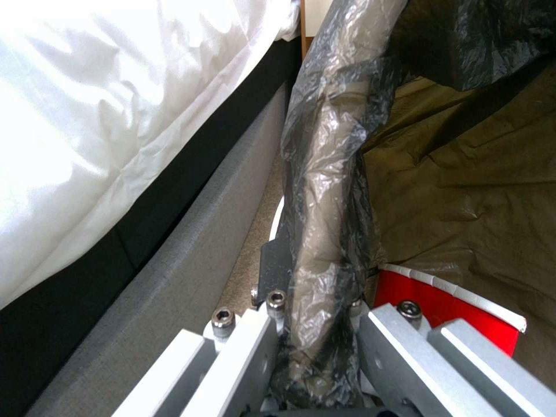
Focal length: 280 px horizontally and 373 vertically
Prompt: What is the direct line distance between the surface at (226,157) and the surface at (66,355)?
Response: Approx. 0.411 metres.

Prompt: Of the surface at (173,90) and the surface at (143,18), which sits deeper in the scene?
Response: The surface at (173,90).

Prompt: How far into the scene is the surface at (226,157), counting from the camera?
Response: Approx. 0.661 metres.

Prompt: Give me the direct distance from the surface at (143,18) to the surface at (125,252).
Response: Approx. 0.247 metres.

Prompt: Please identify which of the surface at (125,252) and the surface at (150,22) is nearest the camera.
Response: The surface at (150,22).

